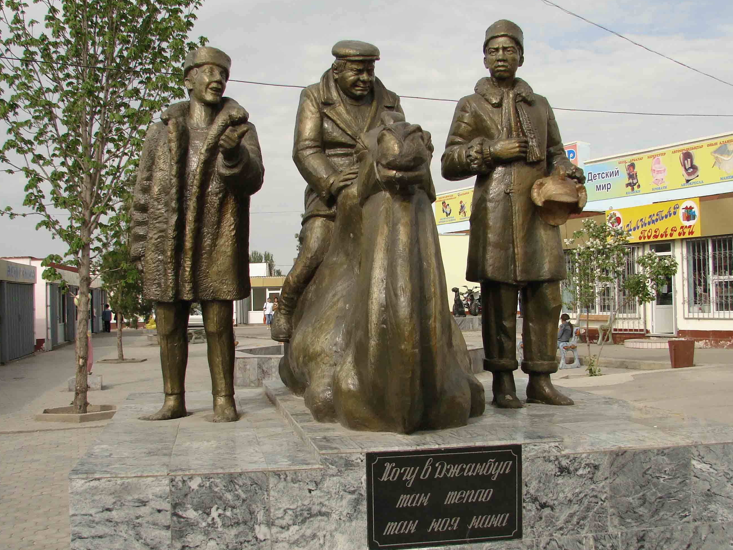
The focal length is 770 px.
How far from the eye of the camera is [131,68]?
36.9 feet

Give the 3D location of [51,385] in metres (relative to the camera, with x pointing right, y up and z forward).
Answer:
(-6.44, -2.27, 15.62)

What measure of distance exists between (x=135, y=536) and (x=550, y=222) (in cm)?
285

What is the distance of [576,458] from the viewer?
11.3 feet

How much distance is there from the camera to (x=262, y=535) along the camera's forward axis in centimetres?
318

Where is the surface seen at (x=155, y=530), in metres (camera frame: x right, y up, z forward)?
(-0.86, -1.04, 3.12)

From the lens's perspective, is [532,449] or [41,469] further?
[41,469]

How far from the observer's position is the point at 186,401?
18.4 ft

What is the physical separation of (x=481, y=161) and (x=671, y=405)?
664 centimetres

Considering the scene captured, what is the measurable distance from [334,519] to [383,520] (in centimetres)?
21

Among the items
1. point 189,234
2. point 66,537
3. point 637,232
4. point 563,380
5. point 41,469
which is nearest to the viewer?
point 189,234

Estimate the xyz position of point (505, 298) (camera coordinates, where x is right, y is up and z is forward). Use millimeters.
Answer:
(834, -142, 4635)

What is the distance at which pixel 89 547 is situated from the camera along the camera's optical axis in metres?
3.08

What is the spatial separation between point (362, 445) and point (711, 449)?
1.63 metres

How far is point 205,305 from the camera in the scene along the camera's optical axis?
14.9 feet

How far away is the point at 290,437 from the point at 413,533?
0.88 m

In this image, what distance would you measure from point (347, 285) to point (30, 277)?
21.9 m

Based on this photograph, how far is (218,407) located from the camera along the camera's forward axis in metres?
4.52

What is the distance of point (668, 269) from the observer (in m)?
16.9

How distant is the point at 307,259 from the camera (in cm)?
488

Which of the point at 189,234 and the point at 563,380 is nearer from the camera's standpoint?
the point at 189,234

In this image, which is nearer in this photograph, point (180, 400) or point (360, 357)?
point (360, 357)

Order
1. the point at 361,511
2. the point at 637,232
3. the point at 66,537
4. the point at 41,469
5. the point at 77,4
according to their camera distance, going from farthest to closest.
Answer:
the point at 637,232 > the point at 77,4 > the point at 41,469 > the point at 66,537 > the point at 361,511
